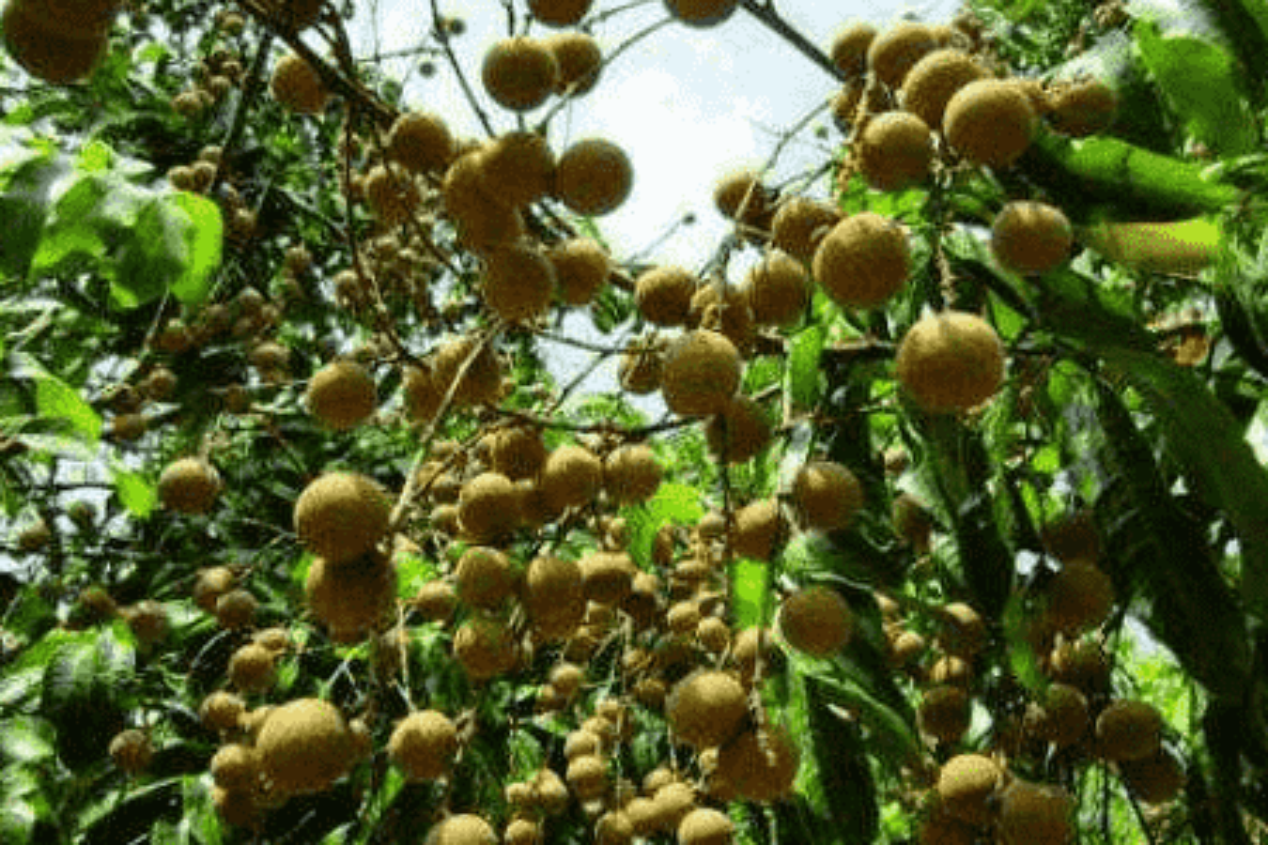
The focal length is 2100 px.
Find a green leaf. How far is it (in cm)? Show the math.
Position in the image: (1201, 88)
Edge pixels: (1142, 21), (1252, 147)
Apparent size = √((1252 - 1142)² + (147 - 21)²) = 167 px
Real size ≈ 4.4 cm
Depth = focal length · real size / apparent size = 2100 · 4.4 / 167 = 55.3 cm
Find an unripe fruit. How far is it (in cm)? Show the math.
Position in the image: (951, 361)
Edge pixels: (894, 370), (1001, 353)
Apparent size = √((1001 - 894)² + (370 - 353)²) = 108 px
Real size ≈ 2.4 cm
Depth = focal length · real size / apparent size = 2100 · 2.4 / 108 = 46.7 cm
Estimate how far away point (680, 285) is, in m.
0.543
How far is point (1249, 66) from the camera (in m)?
0.559
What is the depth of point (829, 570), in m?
0.556
